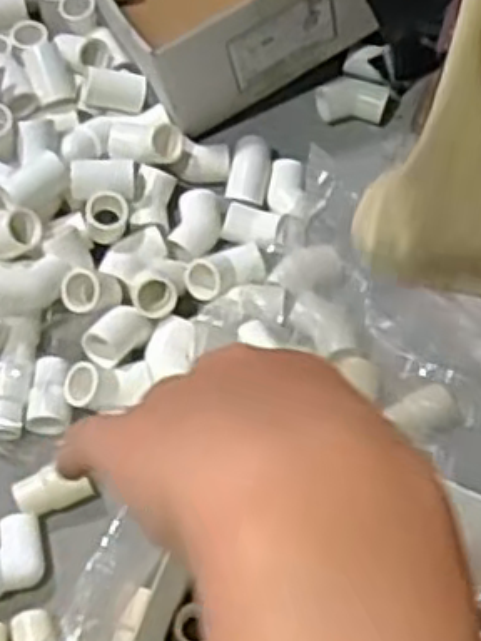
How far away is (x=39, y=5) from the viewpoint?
88.7 cm

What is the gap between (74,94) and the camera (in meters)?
0.84

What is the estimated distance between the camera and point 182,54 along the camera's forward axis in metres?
0.76

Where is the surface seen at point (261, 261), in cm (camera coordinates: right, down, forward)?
(1.5, -4.5, 77.8)

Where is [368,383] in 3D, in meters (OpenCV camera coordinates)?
(0.090, 0.044, 0.741)

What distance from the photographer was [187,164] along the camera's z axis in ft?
2.72

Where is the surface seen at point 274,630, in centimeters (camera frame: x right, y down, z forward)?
(0.6, 5.3, 18.4)

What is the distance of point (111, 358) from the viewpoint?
737 millimetres

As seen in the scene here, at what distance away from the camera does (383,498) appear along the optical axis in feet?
0.67

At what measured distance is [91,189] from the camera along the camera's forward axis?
784mm

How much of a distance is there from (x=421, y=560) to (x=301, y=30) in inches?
26.29

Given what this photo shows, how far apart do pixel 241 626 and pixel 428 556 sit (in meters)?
0.04

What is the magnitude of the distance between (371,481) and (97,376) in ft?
1.75

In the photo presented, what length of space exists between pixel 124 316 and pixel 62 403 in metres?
0.07

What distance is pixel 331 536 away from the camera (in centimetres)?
19.3

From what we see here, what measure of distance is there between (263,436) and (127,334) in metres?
0.54

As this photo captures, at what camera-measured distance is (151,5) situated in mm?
927
